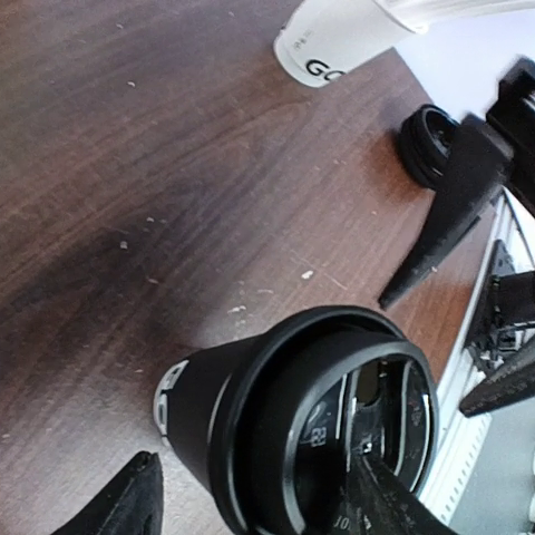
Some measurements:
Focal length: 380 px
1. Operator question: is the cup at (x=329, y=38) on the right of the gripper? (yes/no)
yes
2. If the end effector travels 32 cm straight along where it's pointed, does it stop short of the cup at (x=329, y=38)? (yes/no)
no
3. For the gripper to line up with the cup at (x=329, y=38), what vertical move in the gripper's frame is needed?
The cup at (x=329, y=38) is 15.3 cm up.
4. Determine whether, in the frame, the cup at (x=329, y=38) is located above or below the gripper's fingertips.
In the frame, the cup at (x=329, y=38) is above the gripper's fingertips.
